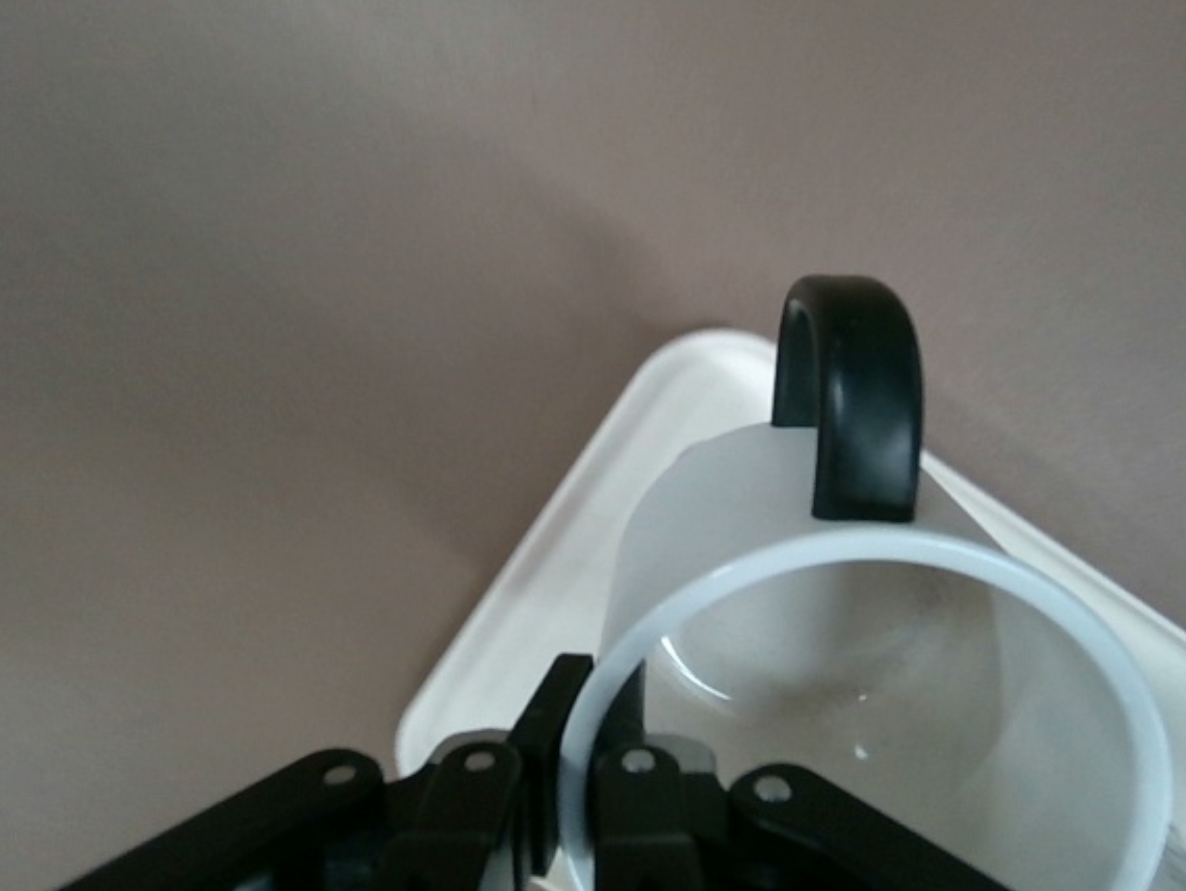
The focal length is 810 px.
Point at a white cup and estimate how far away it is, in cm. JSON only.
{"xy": [899, 660], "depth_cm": 19.4}
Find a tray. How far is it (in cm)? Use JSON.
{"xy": [706, 386], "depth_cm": 27.6}
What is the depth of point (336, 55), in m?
0.267
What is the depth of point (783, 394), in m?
0.177
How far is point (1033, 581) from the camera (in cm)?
11.6
